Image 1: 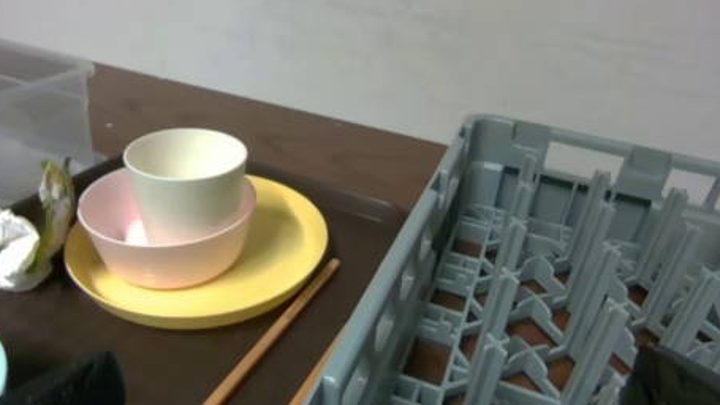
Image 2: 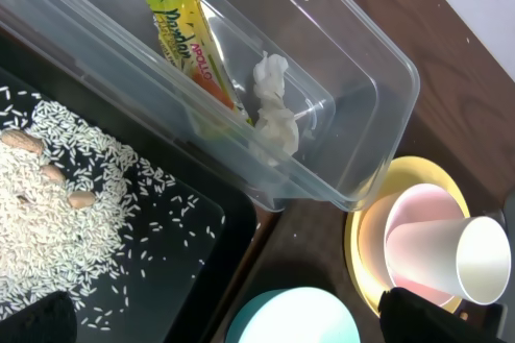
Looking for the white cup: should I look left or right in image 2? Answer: Right
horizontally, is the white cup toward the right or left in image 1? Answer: Left
